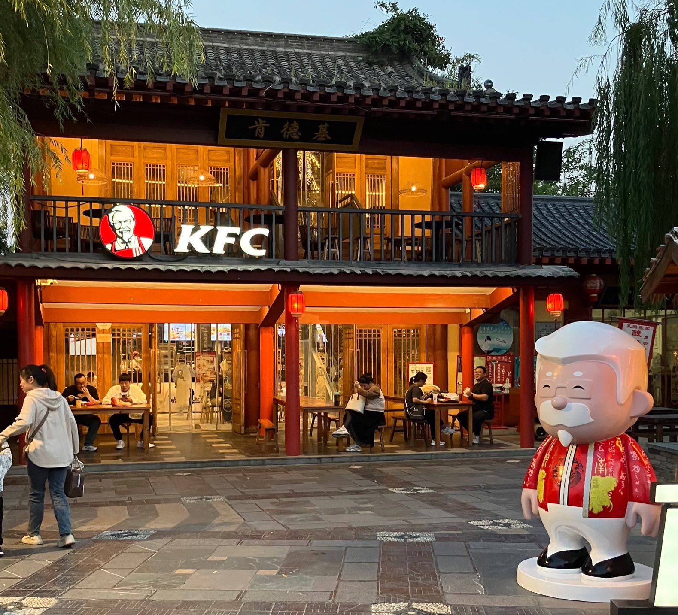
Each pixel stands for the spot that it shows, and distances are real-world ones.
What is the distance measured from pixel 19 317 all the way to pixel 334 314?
558 cm

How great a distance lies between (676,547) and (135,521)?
5.49 meters

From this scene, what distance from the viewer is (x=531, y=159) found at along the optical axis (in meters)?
14.1

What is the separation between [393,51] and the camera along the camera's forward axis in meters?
18.9

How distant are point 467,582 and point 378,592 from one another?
0.72m

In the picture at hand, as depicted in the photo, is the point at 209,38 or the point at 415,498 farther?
the point at 209,38

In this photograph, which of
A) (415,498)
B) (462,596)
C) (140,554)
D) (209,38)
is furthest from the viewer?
(209,38)

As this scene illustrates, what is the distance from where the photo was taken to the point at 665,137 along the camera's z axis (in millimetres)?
11368

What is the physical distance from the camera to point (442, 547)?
7596 mm

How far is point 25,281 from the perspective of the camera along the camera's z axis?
1208 cm

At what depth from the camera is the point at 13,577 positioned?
6687 mm

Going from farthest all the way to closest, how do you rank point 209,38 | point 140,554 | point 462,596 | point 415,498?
point 209,38 → point 415,498 → point 140,554 → point 462,596

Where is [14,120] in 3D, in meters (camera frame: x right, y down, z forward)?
(-2.70, -1.55, 7.27)

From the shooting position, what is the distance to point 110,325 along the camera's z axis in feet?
50.4

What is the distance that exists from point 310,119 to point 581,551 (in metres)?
8.19

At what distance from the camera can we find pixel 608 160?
12.0m

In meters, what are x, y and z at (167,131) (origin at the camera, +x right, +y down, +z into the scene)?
(-2.50, -2.55, 12.70)

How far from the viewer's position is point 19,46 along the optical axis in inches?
295

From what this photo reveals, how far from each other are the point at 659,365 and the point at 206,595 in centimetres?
1463

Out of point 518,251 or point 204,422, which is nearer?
point 518,251

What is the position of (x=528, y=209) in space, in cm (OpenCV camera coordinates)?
(305, -158, 1412)

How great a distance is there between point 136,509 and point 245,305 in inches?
229

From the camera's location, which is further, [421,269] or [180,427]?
[180,427]
